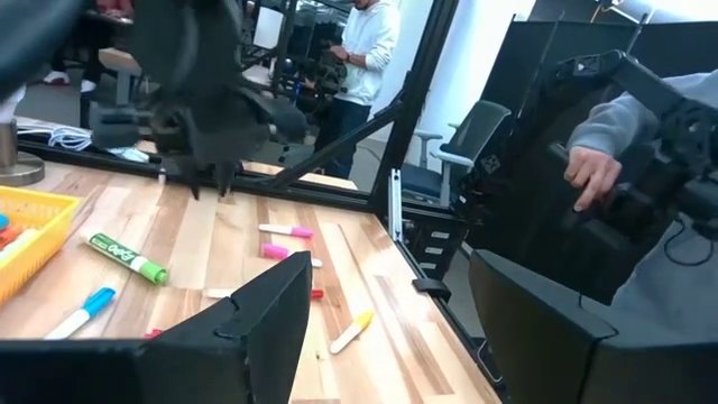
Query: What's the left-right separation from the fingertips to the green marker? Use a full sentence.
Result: The lateral offset of the green marker from the gripper fingertips is 29.8 centimeters to the left.
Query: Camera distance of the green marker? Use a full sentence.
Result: The depth of the green marker is 41.1 centimeters.
